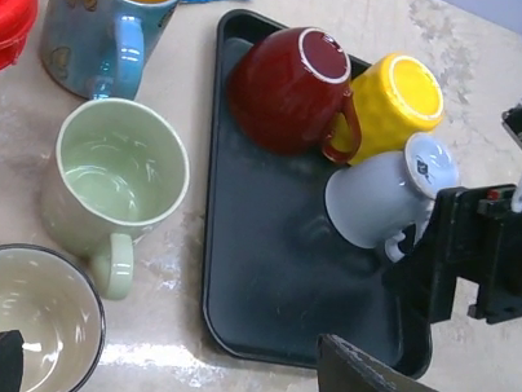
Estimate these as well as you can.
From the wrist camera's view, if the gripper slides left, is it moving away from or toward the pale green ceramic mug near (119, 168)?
Toward.
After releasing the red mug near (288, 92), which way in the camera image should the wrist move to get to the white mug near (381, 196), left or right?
Right.
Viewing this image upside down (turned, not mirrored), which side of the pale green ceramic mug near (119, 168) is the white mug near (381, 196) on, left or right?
Left.
